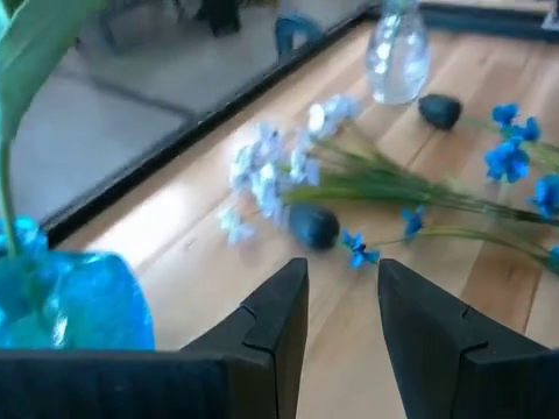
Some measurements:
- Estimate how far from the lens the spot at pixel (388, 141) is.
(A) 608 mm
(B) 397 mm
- B
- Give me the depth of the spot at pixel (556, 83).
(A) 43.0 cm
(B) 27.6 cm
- A
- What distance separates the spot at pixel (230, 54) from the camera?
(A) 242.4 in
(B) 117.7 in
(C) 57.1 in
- B
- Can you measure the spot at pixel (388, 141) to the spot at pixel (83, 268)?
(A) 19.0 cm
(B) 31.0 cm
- B
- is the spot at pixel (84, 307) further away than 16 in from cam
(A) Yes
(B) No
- B
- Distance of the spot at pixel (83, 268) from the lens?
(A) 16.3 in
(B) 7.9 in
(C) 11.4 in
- B
